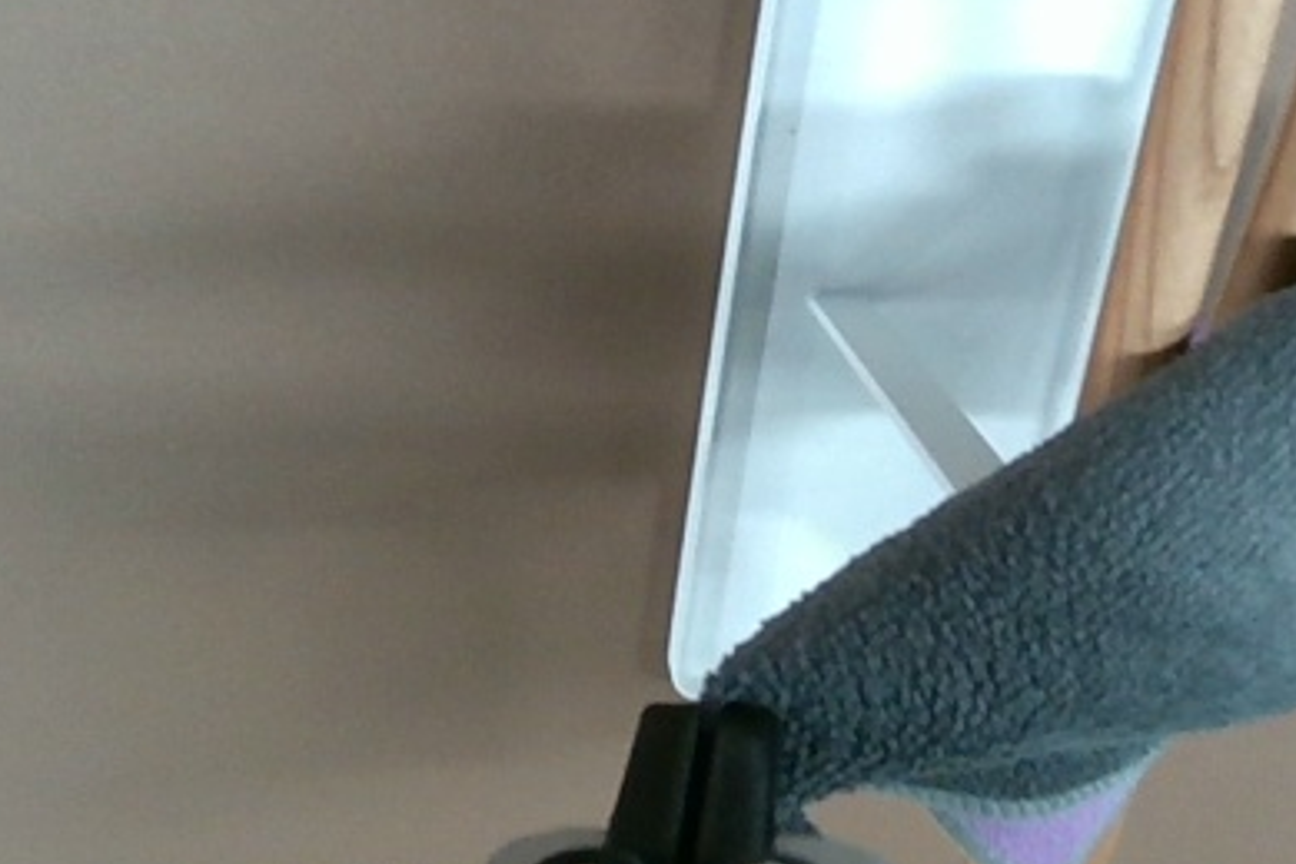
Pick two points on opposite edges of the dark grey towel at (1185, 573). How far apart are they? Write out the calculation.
Actual size ≈ 4.9 cm
Edges: (1069, 426), (1293, 710)
Size in pixels = √((1293 - 1069)² + (710 - 426)²) = 362 px
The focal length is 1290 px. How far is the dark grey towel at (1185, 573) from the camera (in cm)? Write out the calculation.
Depth = focal length · actual size / size in pixels = 1290 · 4.9 / 362 = 17.5 cm
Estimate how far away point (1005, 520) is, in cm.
16.7
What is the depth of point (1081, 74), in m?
0.316
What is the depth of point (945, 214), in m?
0.324
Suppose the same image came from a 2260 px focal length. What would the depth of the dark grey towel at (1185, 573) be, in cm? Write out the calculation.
Depth = focal length · actual size / size in pixels = 2260 · 4.9 / 362 = 30.6 cm
